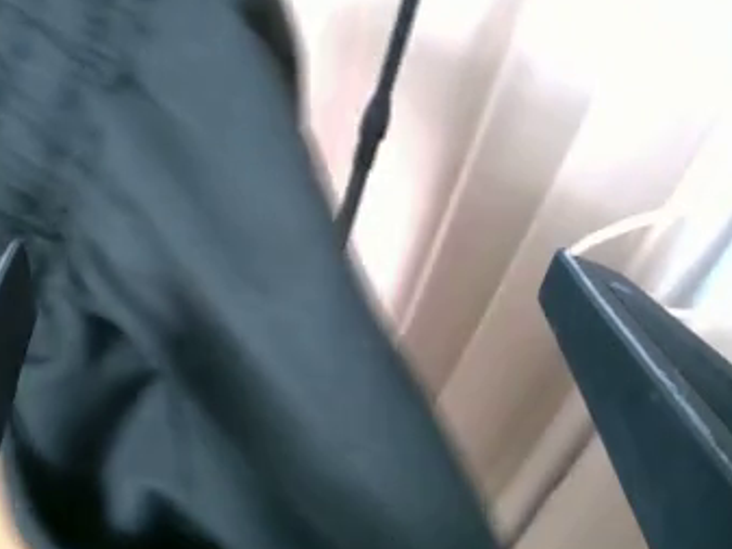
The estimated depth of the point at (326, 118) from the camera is 142.8cm.
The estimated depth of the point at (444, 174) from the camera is 113.2cm.
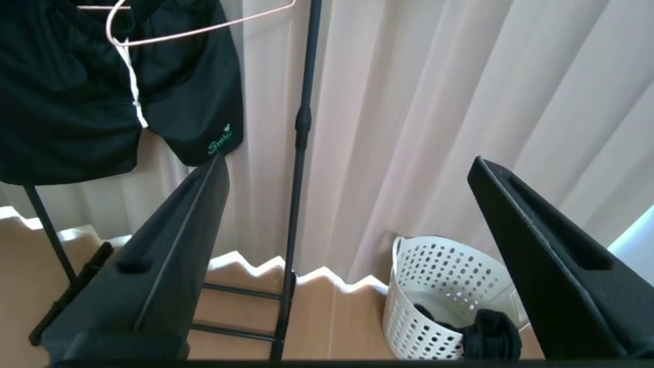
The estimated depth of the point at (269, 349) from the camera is 110.4cm.
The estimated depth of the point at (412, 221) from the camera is 111.4cm.
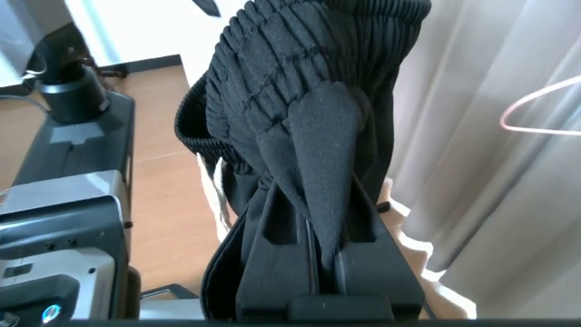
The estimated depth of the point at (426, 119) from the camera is 104.8cm.
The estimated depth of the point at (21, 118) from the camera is 193.8cm.
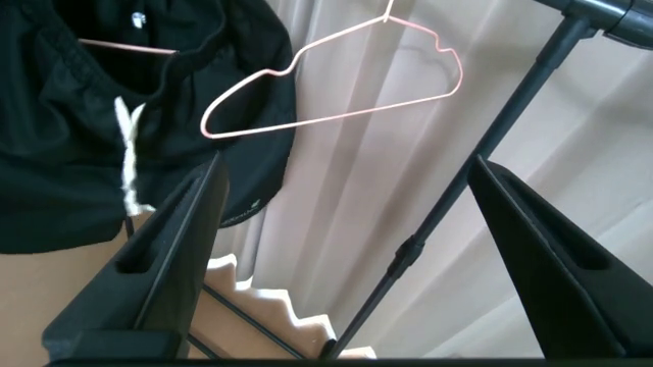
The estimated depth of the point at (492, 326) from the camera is 77.4cm.
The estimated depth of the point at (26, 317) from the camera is 100.2cm.
